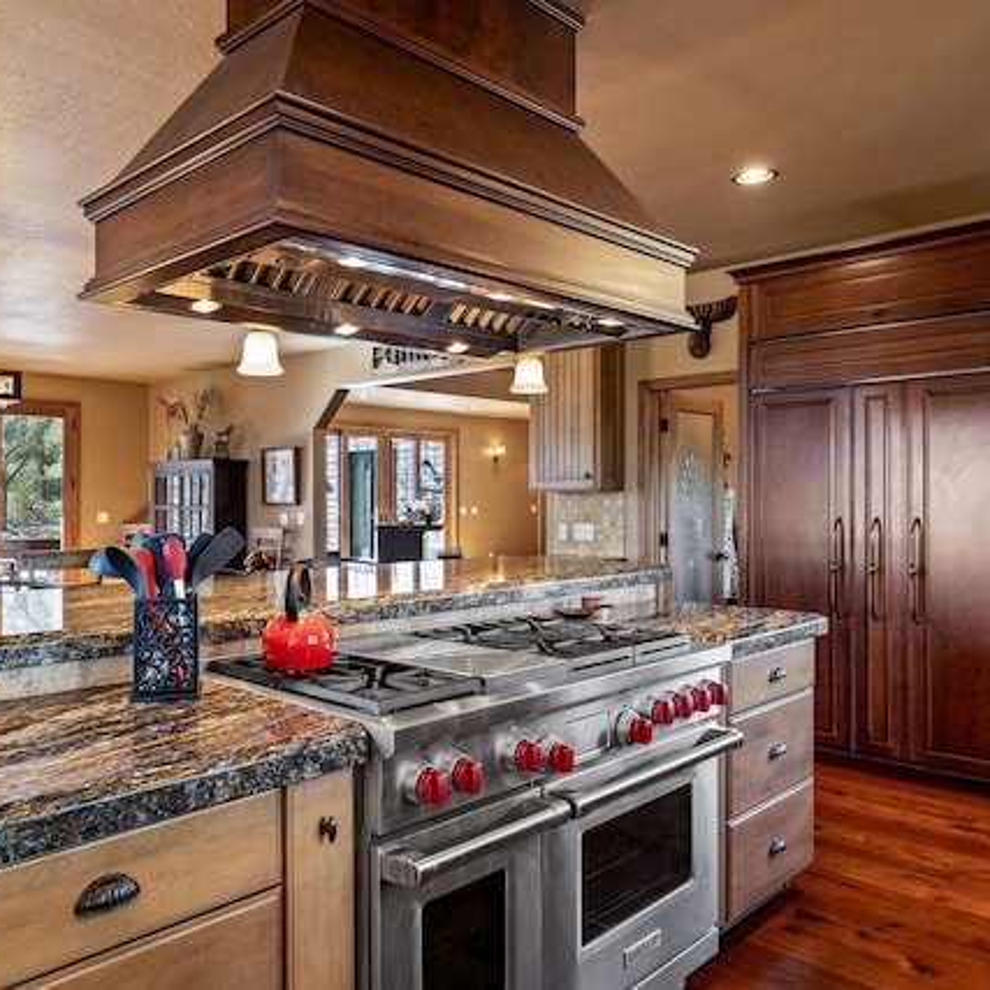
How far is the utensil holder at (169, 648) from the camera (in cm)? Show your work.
Endpoints: (165, 598), (165, 702)
Actual span ≈ 20.0 cm
Apparent span = 702 - 598 = 104 px
Focal length ≈ 900 px
Depth = focal length × actual span / apparent span = 900 × 20.0 / 104 = 173.1 cm
